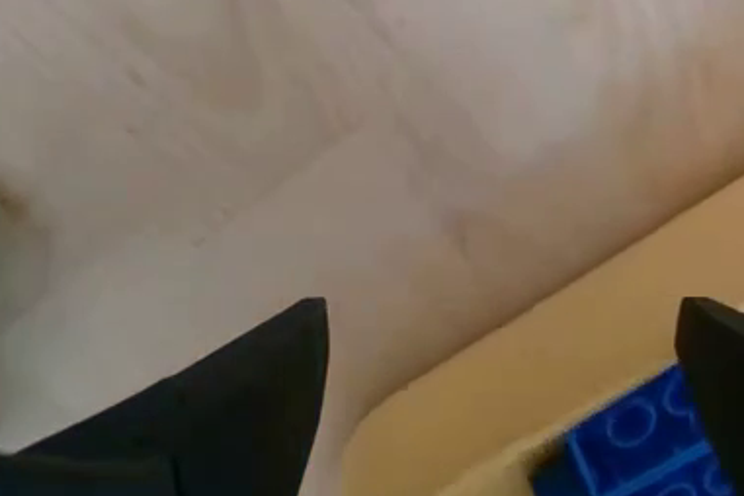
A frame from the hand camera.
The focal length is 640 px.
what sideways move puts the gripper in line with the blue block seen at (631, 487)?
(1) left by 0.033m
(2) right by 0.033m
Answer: (2)
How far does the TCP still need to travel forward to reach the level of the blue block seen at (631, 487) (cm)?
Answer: 2.0cm
